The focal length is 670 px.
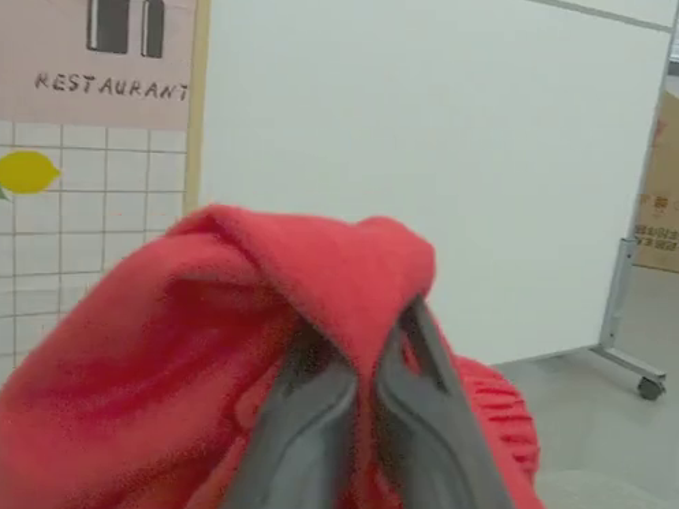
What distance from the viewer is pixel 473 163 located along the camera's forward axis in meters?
1.265

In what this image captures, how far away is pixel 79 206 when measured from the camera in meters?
0.780

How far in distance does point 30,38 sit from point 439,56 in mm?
686

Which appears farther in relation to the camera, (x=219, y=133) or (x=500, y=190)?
(x=500, y=190)

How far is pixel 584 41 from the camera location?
1329mm

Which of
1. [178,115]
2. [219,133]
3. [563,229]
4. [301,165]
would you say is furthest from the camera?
[563,229]

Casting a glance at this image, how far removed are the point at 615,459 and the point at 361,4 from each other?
3.466ft

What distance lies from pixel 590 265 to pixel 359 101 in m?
0.769

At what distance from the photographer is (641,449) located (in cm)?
147.0

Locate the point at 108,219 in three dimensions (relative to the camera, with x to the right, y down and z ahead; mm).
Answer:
(-279, -44, 801)

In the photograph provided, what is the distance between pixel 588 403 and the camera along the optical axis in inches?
65.05

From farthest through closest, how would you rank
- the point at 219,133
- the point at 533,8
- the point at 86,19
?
the point at 533,8 → the point at 219,133 → the point at 86,19

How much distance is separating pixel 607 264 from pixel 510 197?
40.4 cm

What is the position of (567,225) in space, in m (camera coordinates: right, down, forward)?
(0.499, -0.065, 1.466)

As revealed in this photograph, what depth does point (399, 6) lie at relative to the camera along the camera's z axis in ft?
3.566

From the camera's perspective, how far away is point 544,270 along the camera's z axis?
1.467 m

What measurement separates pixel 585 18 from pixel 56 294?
1104 mm

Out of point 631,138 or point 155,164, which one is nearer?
point 155,164

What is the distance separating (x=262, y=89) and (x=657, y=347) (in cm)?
160.1

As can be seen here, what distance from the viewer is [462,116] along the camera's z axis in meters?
1.219

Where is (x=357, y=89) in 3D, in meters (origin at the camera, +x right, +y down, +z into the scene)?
(0.028, -0.271, 1.085)

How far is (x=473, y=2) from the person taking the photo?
1161 millimetres
